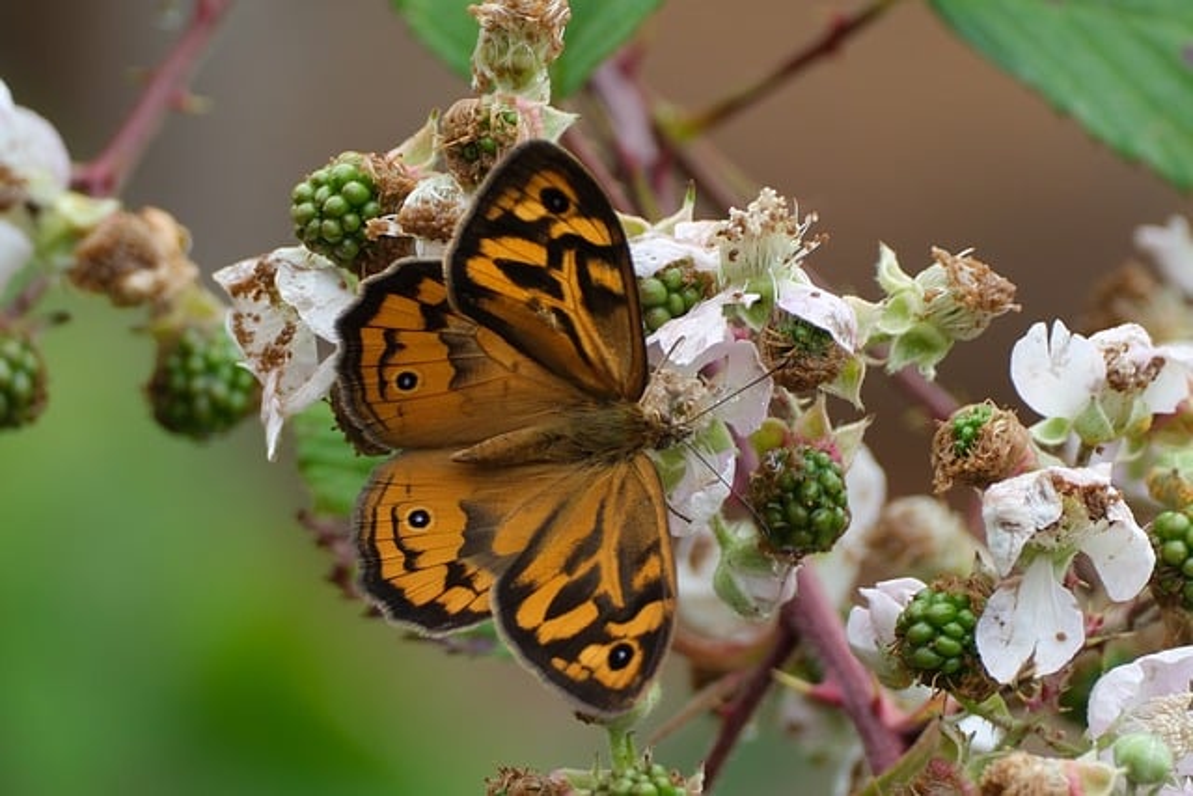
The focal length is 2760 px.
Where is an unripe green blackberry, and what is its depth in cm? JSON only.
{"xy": [200, 384], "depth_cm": 31.4}
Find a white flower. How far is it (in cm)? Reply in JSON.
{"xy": [1044, 558], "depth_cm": 25.7}
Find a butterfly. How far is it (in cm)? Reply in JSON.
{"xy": [517, 437], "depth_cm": 26.8}
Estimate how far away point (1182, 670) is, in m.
0.254
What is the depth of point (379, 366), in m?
0.258
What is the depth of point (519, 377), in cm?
27.2
